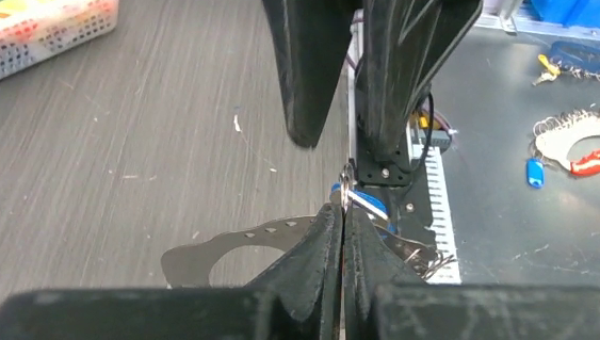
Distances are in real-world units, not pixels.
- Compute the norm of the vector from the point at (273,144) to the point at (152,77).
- approx. 20.5 cm
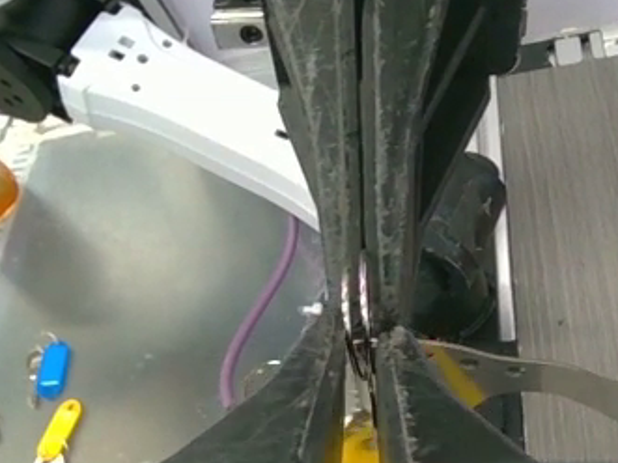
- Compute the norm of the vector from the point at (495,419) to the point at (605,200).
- approx. 18.3 cm
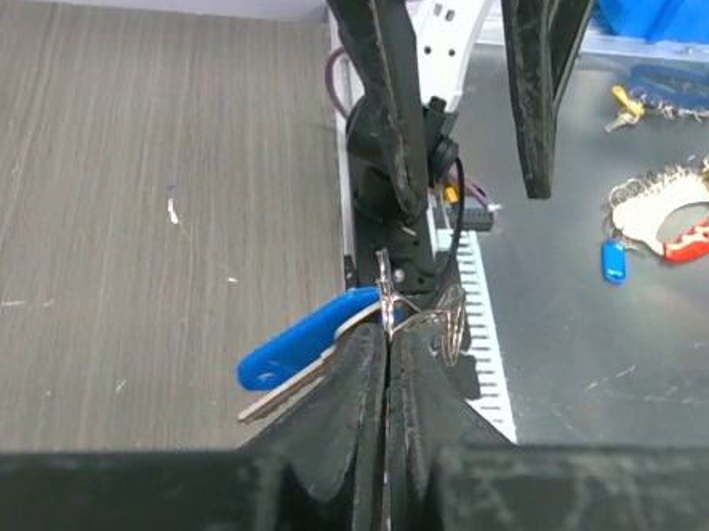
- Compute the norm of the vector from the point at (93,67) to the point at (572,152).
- approx. 51.0 cm
